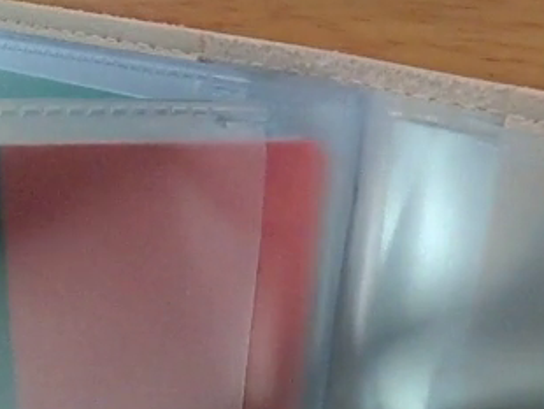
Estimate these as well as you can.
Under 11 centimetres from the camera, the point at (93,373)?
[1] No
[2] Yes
2
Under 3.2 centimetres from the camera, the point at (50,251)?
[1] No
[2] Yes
1
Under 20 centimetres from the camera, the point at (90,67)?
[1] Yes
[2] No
1
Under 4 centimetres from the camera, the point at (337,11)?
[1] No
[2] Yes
1
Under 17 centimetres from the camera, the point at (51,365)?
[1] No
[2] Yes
2
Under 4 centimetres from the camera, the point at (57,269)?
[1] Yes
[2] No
2
